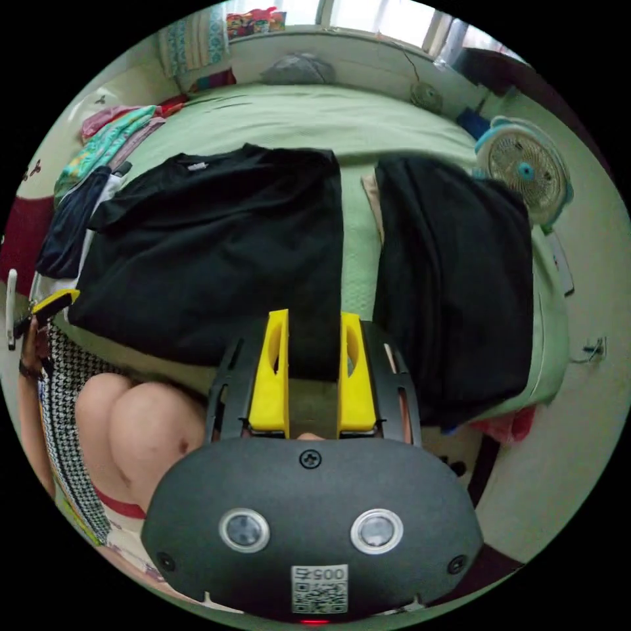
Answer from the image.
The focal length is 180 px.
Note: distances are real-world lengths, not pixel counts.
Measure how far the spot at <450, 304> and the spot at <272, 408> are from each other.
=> 13.0 centimeters
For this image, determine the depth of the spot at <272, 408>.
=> 6.4 centimeters
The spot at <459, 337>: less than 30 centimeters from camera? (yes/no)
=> Yes
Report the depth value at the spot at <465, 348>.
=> 11.1 centimeters
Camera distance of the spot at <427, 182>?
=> 14.8 centimeters
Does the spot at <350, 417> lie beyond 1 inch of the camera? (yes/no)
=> Yes
